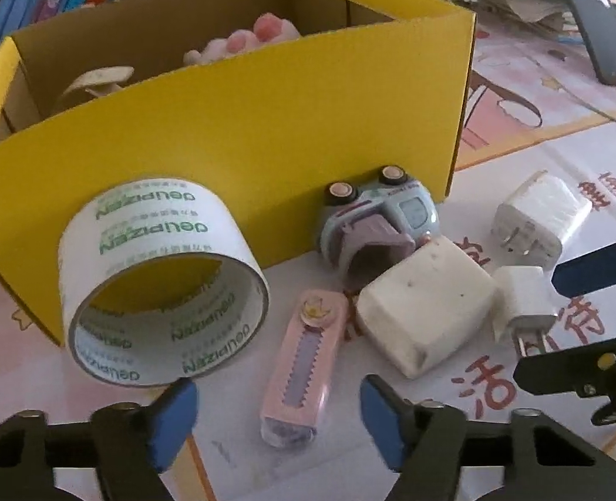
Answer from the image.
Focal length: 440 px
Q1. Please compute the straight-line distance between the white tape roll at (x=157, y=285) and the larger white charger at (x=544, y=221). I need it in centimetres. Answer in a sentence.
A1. My estimate is 20.0 centimeters.

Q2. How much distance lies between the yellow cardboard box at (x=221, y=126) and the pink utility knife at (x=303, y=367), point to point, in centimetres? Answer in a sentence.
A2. That's roughly 10.1 centimeters.

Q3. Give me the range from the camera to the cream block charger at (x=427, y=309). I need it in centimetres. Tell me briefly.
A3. About 17.5 centimeters.

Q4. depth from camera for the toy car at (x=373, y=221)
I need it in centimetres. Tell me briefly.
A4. Looks like 19.8 centimeters.

